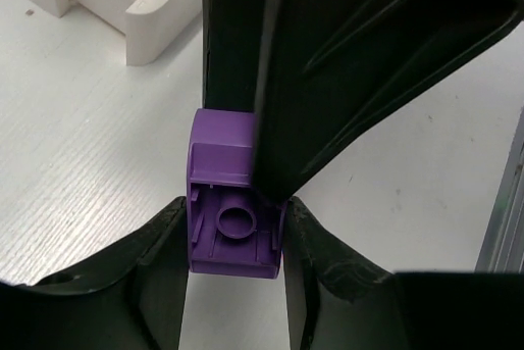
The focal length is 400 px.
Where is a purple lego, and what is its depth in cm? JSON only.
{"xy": [234, 225], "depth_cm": 13.6}
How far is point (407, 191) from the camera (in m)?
0.40
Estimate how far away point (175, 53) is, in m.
0.37
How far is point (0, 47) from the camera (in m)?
0.33
